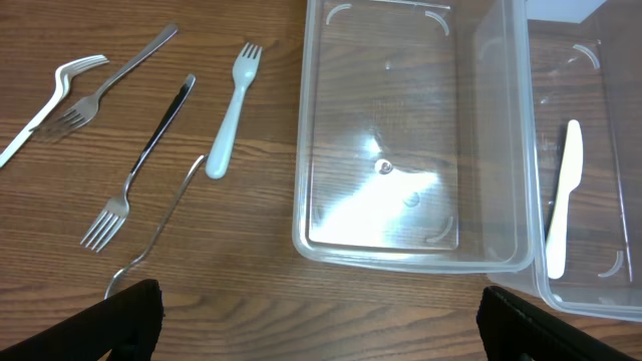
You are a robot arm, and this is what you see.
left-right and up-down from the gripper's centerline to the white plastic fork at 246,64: 8.4 centimetres left and 3.0 centimetres up
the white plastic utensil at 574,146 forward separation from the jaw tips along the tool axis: 27.3 centimetres
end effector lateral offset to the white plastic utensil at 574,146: 28.3 centimetres right
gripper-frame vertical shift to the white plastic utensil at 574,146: 5.2 centimetres down
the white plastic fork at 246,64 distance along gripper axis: 30.9 centimetres
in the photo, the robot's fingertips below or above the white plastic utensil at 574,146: below
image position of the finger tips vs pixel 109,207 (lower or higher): lower
